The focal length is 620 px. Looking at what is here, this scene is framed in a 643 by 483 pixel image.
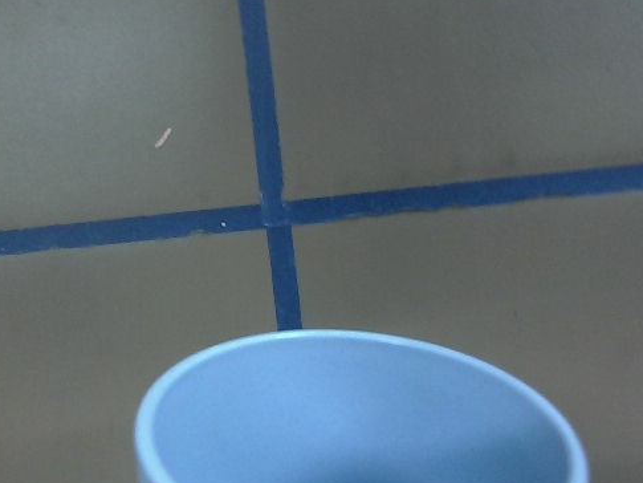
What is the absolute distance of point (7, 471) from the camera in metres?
0.243

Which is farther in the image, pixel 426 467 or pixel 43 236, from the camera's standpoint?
pixel 43 236

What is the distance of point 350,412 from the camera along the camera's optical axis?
0.483 ft

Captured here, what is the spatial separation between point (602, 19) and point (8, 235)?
0.807 ft

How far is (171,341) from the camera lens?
243 millimetres

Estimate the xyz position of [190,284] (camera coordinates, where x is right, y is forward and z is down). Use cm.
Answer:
(-5.2, 24.3, 1.7)

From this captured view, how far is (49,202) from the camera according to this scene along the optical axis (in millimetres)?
242

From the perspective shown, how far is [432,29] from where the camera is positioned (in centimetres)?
24.3

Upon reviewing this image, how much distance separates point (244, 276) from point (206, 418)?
110 mm

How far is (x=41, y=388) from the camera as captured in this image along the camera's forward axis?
243 millimetres

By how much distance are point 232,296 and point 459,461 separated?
12.8cm

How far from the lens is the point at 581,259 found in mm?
245

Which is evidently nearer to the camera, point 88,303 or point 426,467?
point 426,467

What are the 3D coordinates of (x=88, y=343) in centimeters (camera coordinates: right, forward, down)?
(-9.4, 24.3, 4.1)

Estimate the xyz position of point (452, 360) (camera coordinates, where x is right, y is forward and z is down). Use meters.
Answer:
(0.035, 0.165, 0.032)

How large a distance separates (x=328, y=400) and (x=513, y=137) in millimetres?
143

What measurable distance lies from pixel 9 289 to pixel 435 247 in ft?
0.562

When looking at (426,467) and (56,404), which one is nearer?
(426,467)

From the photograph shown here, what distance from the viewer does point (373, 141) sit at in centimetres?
24.3

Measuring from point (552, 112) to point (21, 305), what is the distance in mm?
223

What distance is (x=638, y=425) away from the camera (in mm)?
246
